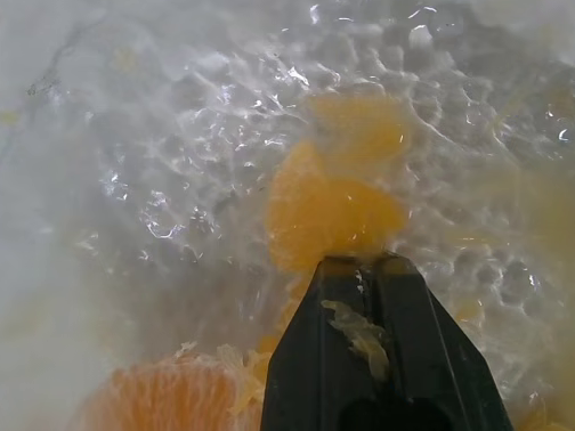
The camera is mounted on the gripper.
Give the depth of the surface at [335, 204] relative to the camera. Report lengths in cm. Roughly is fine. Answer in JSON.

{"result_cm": 9}

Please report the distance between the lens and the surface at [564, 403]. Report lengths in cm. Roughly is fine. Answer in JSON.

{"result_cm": 9}

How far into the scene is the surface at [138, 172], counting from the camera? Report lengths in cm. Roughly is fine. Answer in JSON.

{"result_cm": 11}

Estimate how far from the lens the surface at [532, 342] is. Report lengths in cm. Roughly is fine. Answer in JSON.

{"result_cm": 9}

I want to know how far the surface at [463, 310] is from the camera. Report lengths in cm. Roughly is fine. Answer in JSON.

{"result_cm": 9}

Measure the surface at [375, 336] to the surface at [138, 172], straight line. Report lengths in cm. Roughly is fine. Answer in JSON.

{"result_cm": 7}

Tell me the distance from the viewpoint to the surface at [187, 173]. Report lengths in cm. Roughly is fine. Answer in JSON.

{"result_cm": 11}

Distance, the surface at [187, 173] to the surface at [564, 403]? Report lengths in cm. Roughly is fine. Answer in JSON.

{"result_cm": 10}

